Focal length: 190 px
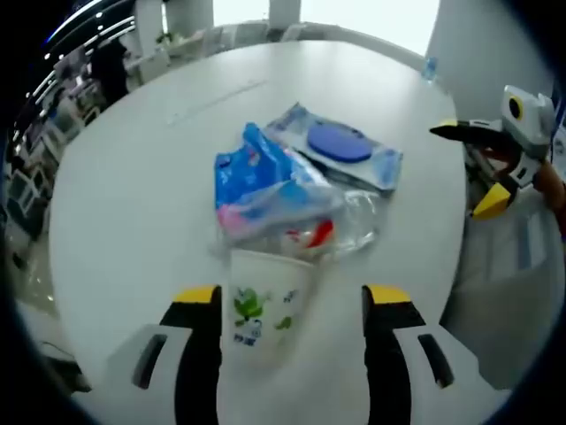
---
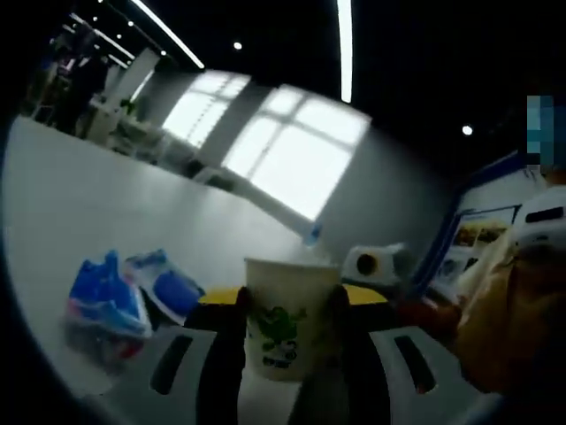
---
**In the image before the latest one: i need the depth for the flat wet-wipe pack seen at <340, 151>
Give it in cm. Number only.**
26.0

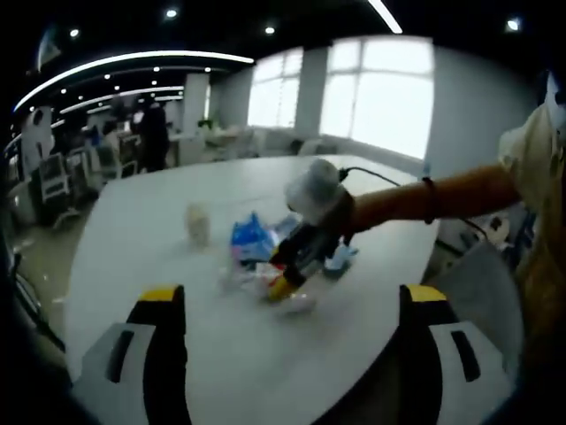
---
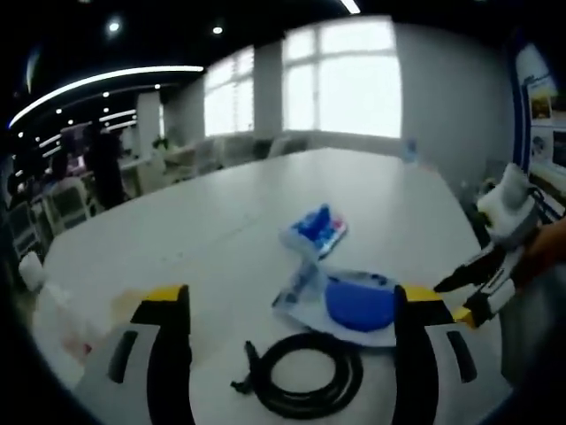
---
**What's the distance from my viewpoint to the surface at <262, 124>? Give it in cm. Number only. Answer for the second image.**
276.0

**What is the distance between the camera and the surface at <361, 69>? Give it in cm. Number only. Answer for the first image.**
62.7

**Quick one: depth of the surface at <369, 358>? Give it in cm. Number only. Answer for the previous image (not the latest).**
19.3

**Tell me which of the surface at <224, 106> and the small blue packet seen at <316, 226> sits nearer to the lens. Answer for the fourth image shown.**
small blue packet seen at <316, 226>

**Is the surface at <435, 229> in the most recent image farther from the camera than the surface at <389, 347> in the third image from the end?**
Yes

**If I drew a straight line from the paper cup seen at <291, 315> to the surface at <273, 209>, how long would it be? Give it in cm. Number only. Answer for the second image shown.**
248.3

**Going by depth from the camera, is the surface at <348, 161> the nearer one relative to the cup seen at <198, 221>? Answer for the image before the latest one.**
No

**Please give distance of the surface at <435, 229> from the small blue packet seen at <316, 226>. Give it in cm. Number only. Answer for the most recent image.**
32.7

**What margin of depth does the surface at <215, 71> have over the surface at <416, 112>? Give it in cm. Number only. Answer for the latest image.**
147.0

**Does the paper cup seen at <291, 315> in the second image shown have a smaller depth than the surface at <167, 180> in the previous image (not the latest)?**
Yes

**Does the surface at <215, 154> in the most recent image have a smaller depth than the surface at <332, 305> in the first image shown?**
No

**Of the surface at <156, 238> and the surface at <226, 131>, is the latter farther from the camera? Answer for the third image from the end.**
Yes

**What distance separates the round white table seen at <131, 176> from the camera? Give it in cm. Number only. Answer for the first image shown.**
23.7

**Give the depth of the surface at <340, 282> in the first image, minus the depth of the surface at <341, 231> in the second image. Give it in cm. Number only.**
-214.5

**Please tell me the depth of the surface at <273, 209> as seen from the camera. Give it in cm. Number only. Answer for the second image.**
256.5

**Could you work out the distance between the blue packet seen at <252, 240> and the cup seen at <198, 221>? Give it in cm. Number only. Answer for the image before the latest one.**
12.4

